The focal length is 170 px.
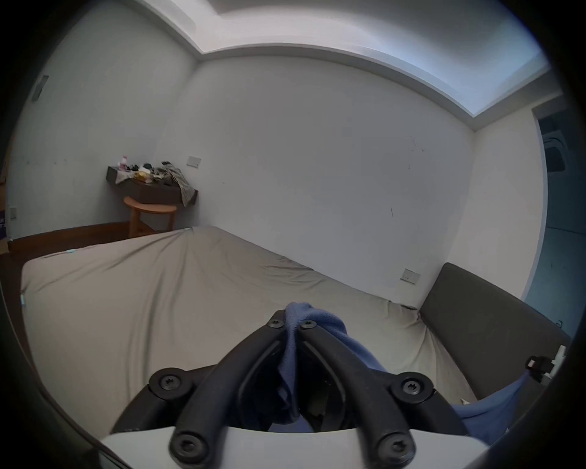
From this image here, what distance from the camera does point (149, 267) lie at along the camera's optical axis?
1.903 feet

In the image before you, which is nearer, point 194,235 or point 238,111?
point 194,235

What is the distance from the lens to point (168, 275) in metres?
0.60

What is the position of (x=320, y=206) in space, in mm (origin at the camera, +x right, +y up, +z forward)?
(203, 214, 1270)

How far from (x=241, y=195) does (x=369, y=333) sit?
1.33 m

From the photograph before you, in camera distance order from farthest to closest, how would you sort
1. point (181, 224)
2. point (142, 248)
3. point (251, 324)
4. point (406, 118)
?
point (181, 224)
point (406, 118)
point (142, 248)
point (251, 324)

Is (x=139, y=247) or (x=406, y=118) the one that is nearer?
(x=139, y=247)

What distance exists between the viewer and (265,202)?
134.7 centimetres

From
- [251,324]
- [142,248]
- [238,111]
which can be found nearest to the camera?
[251,324]

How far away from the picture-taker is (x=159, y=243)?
31.11 inches

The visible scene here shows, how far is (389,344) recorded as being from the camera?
674mm

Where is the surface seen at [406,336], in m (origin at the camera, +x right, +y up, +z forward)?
(0.667, -0.595, 0.774)

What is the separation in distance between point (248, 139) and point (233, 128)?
0.737 feet

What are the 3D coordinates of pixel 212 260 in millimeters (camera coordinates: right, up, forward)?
(-450, -140, 894)

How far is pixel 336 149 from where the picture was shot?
1.19 metres

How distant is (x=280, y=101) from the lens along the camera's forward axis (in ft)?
3.99

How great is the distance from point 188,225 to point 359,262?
5.292 ft

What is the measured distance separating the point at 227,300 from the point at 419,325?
50.56 inches

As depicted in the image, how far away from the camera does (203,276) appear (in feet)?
2.37

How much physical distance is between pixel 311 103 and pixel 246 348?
160.2 centimetres

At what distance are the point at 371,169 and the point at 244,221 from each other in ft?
3.56

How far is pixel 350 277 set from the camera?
128.7 cm

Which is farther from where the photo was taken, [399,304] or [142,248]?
[399,304]
